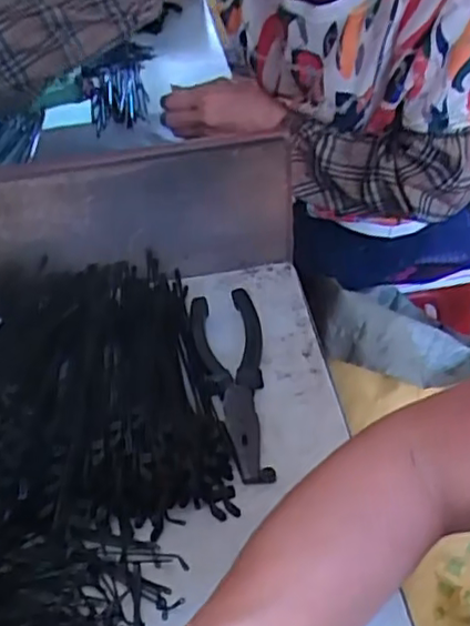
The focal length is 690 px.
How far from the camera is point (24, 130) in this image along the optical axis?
2.854 ft

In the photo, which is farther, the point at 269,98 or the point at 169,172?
the point at 269,98

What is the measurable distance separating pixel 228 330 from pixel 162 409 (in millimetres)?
102

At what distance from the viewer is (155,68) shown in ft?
3.477

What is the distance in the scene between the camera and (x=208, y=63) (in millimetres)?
1128

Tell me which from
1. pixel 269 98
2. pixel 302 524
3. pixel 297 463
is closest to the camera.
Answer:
pixel 302 524

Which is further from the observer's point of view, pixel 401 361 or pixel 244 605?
pixel 401 361

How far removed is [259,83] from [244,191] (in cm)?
27.2

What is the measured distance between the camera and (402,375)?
77.6cm

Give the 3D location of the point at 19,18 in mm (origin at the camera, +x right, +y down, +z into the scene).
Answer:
(-198, -269, 652)

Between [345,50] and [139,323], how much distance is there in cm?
33.6

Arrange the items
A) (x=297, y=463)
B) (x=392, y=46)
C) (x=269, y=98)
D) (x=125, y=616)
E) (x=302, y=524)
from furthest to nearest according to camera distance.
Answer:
(x=269, y=98)
(x=392, y=46)
(x=297, y=463)
(x=125, y=616)
(x=302, y=524)

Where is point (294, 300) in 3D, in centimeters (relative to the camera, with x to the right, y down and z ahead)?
(4.8, -1.0, 55.9)

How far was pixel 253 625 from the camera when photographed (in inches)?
10.26

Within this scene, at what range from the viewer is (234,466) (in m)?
0.422

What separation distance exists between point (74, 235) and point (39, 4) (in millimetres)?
239

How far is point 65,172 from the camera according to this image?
0.544 metres

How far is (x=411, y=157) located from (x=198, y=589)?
0.506 m

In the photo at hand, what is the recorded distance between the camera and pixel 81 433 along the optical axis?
0.432 metres

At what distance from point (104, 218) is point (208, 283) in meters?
0.103

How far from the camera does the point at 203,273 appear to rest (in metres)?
0.604

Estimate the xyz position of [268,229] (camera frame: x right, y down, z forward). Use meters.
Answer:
(0.029, -0.071, 0.591)

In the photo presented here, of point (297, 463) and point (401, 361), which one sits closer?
point (297, 463)
